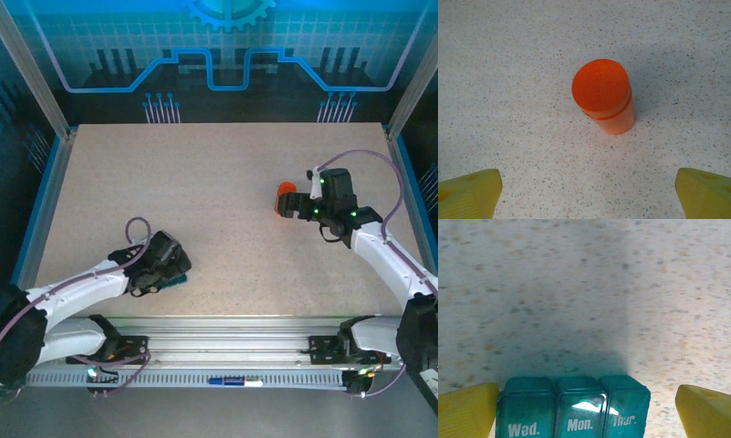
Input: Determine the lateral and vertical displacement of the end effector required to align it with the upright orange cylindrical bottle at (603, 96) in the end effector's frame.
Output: Right 0.013 m; up 0.018 m
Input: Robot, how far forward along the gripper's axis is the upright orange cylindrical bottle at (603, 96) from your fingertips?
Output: 0.071 m
